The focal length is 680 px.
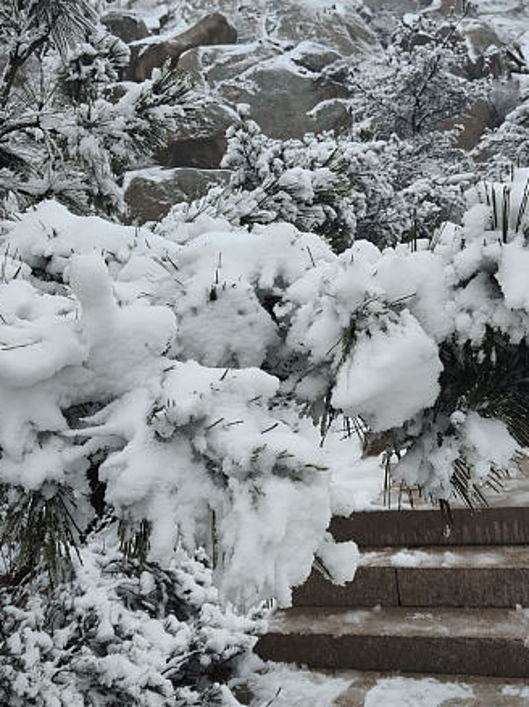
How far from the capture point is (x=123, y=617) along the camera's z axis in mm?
3173

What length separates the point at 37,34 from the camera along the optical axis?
320 cm

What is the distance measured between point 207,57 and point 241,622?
23.8 m

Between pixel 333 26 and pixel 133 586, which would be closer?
pixel 133 586

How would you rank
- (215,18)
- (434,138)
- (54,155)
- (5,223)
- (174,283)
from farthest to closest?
(215,18) → (434,138) → (54,155) → (5,223) → (174,283)

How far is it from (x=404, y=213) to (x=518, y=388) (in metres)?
9.44

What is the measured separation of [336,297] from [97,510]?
0.58 metres

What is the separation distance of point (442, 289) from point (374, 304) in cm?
13

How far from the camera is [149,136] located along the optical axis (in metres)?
2.98

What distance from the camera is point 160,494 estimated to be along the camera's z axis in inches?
41.1

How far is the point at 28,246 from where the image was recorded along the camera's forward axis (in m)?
1.48

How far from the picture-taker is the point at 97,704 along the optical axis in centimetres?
281

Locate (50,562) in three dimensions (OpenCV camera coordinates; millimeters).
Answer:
(-368, 356, 1181)

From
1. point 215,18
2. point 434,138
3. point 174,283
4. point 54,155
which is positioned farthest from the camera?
point 215,18

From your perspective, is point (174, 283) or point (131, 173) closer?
point (174, 283)

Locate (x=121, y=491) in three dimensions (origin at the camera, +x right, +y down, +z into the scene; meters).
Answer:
(-0.21, 0.20, 1.02)

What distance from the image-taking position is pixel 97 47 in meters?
3.18

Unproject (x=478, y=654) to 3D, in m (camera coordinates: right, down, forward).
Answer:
(0.97, 1.37, 3.32)

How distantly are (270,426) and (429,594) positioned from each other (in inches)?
117

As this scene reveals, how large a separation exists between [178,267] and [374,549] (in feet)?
10.2

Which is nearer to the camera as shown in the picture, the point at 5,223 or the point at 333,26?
the point at 5,223

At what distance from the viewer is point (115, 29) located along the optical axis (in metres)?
25.4

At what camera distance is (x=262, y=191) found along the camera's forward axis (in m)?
2.96
